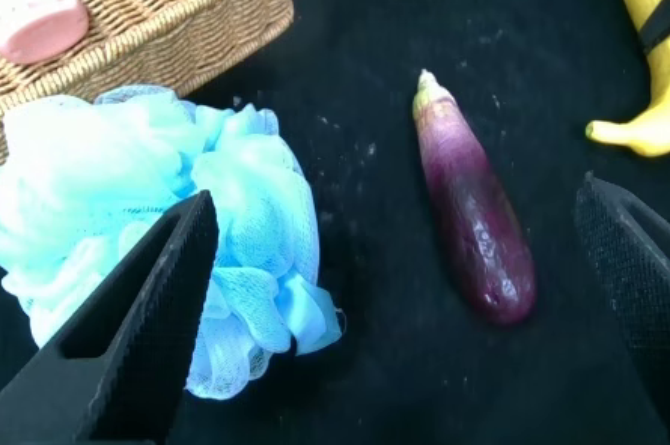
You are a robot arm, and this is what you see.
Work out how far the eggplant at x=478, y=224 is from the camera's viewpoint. Looks like 26.4 centimetres.
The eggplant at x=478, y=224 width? Approximately 3.9 centimetres.
